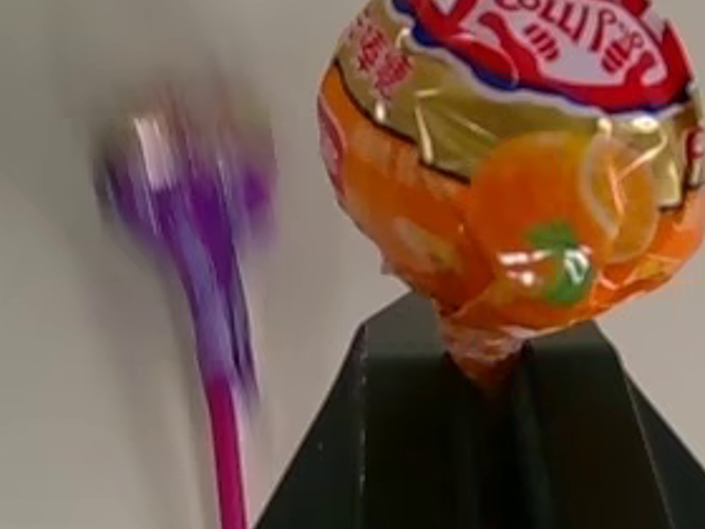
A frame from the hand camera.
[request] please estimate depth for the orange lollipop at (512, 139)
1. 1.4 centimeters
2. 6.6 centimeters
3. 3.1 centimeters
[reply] 2
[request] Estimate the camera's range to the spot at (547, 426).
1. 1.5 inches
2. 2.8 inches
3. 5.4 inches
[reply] 2
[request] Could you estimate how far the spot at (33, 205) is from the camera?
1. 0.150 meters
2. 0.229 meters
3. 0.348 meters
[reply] 1
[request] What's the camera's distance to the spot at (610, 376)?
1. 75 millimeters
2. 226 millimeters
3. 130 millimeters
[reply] 1
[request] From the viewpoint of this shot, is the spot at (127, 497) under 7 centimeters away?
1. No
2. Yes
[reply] 1
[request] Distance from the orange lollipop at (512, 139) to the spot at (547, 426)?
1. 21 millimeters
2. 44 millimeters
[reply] 1
